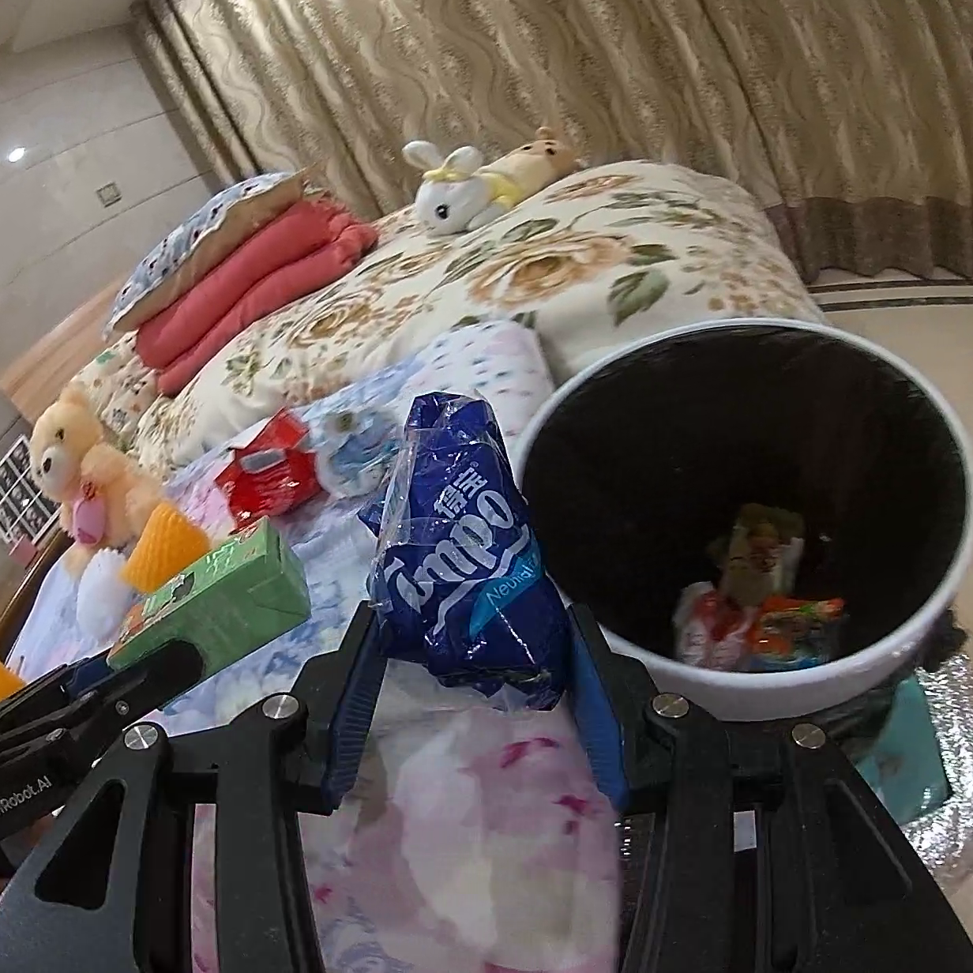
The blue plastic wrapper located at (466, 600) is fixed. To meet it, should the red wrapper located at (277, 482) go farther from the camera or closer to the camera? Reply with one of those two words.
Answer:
Closer.
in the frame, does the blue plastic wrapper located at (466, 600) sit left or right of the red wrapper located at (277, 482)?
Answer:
Right.
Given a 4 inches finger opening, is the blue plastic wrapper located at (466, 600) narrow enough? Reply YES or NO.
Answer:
YES.
